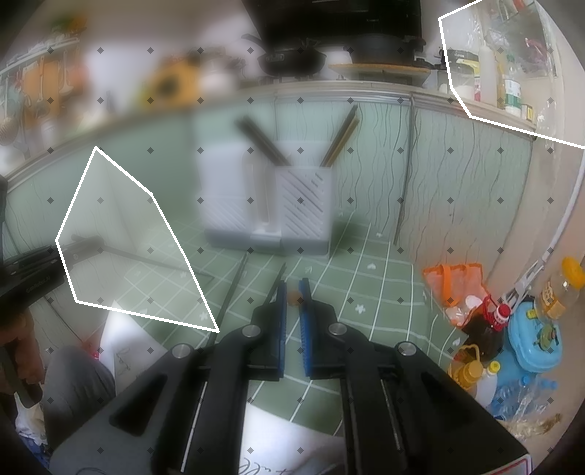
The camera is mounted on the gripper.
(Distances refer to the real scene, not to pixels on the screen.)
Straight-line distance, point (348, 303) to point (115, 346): 0.353 metres.
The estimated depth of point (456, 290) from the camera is 0.547 metres.
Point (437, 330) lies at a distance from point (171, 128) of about 1.089 metres.
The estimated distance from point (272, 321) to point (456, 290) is 0.713 metres.
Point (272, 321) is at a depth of 0.087 metres.
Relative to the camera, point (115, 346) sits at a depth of 0.222 metres.
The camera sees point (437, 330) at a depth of 0.251 metres.
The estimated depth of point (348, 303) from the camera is 0.300 metres.
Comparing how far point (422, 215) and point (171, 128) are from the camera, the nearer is point (422, 215).
